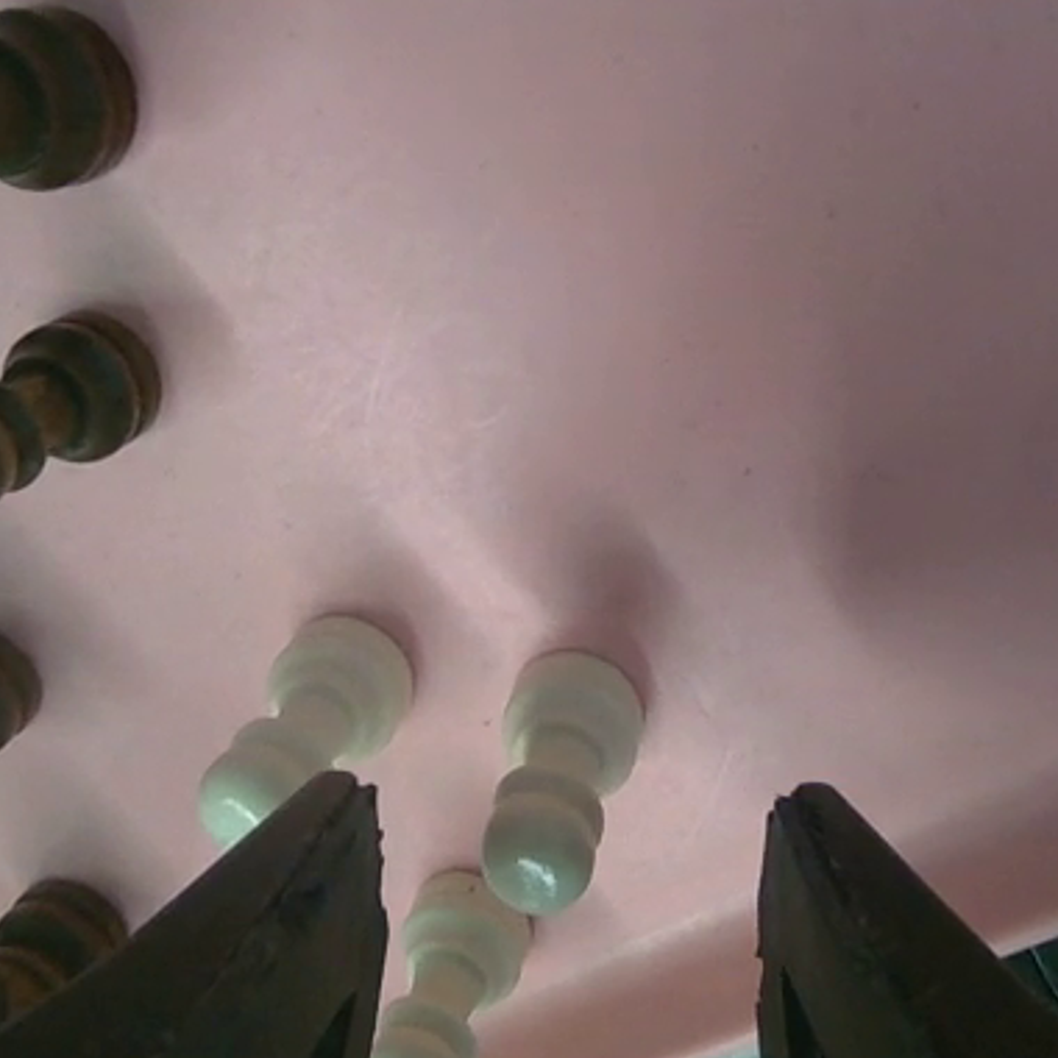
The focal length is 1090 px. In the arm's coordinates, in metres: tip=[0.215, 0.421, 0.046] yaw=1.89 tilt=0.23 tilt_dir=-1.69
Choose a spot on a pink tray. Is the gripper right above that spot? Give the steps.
Pink tray: pixel (836, 257)
Where the gripper would land: (602, 774)
Offset right in the picture ≈ 0.018 m
Offset up in the picture ≈ 0.047 m
Picture right, in the arm's axes = (cos(yaw), sin(yaw)) = (cos(1.89), sin(1.89)) = (-0.314, 0.949)
Picture up, in the arm's axes = (-sin(yaw), cos(yaw)) = (-0.949, -0.314)
Move = offset right · picture right + offset up · picture up = 0.018 · (-0.314, 0.949) + 0.047 · (-0.949, -0.314) = (-0.050, 0.002) m
New position = tip + move = (0.215, 0.421) + (-0.050, 0.002) = (0.165, 0.423) m
Length of the move = √((-0.050)² + 0.002²) = 0.050 m
Lined up (within 0.02 m)? 0.050 ≥ 0.02, so no
